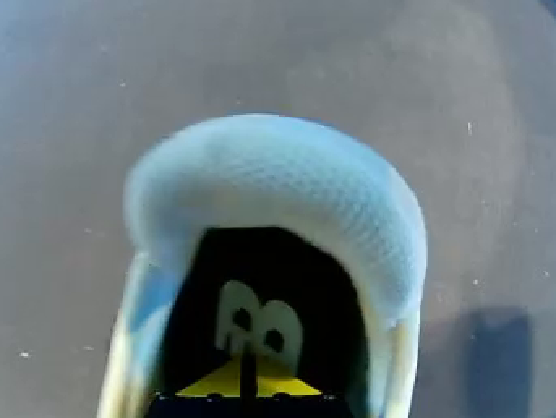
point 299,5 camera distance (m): 0.18
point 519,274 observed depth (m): 0.15
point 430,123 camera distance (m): 0.17
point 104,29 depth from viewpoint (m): 0.18
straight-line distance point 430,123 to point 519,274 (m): 0.10
